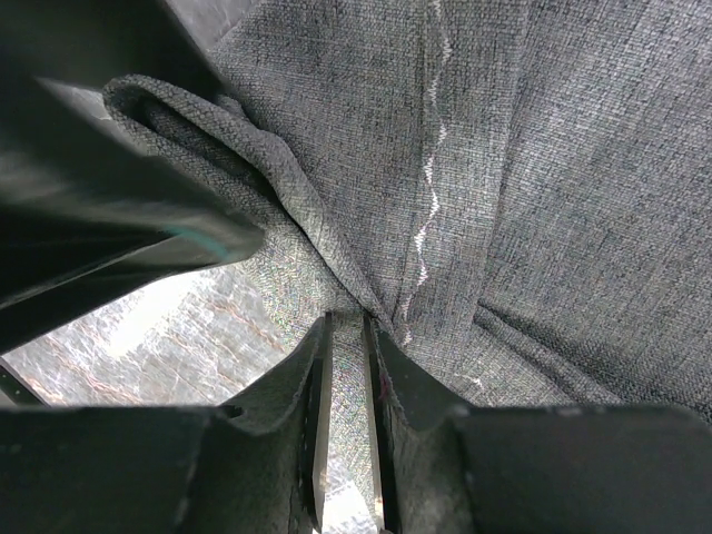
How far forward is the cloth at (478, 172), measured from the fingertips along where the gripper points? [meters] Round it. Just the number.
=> 0.04
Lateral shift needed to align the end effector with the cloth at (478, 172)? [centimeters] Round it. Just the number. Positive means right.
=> 4
